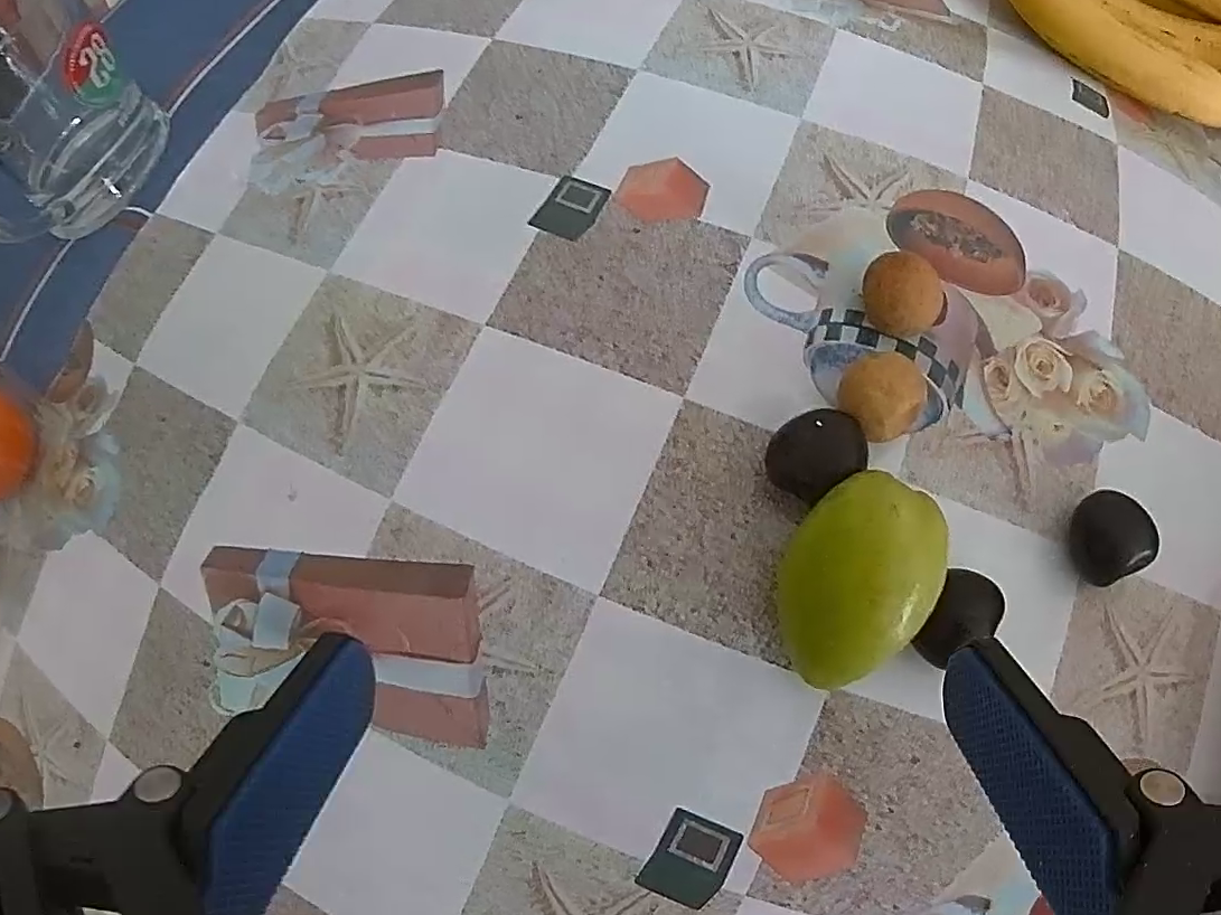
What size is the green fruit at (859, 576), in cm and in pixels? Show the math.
Actual size ≈ 5.1 cm
Edges: (794, 668), (921, 491)
Apparent size = √((921 - 794)² + (668 - 491)²) = 218 px
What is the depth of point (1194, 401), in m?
0.193
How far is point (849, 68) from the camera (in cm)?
24.3
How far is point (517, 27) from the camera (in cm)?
25.3
